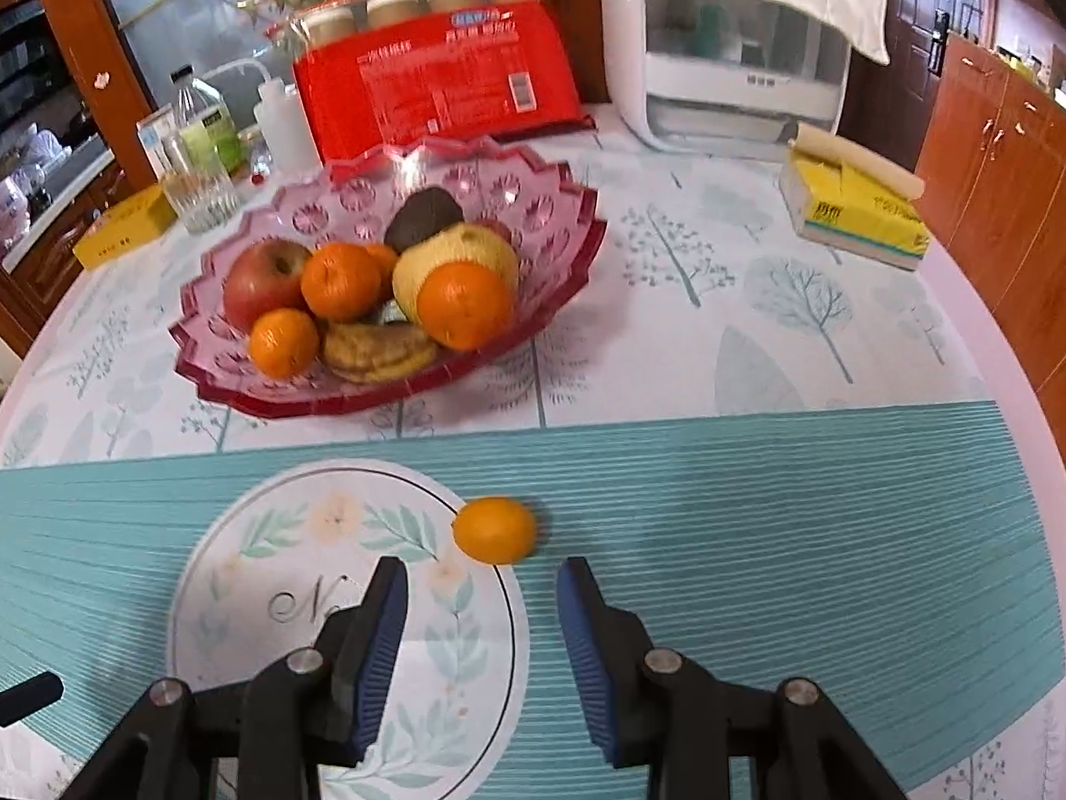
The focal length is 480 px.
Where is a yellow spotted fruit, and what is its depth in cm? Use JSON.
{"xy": [495, 529], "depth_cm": 20.3}
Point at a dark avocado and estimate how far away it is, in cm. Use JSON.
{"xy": [430, 211], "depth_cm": 29.2}
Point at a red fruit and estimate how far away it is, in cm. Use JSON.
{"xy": [264, 279], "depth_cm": 24.9}
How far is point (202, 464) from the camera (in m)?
0.28
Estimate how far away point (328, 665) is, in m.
0.07
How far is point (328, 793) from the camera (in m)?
0.17
